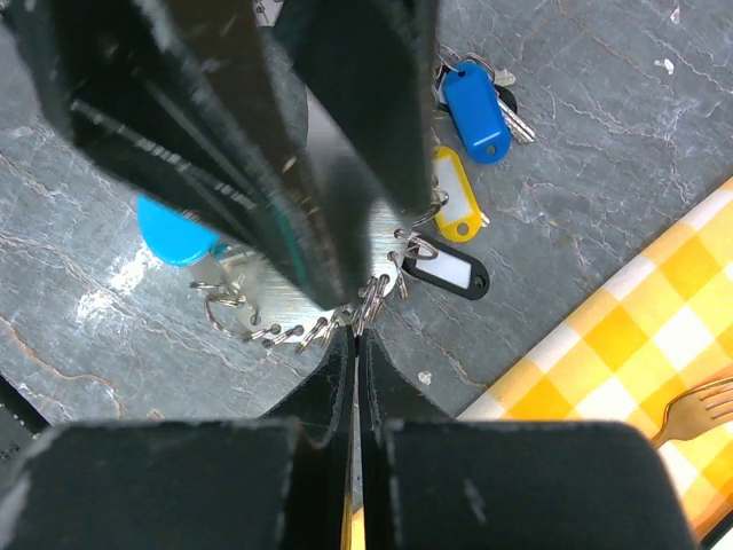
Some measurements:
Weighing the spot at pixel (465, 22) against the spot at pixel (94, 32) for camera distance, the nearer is the spot at pixel (94, 32).
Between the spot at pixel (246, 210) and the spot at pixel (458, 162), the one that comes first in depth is the spot at pixel (246, 210).
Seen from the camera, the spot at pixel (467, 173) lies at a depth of 22.3 centimetres.
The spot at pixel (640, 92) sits 22.8 centimetres from the camera.
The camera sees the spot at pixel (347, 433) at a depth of 6.9 centimetres.
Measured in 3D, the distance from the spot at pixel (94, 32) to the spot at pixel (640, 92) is 24.6 centimetres.
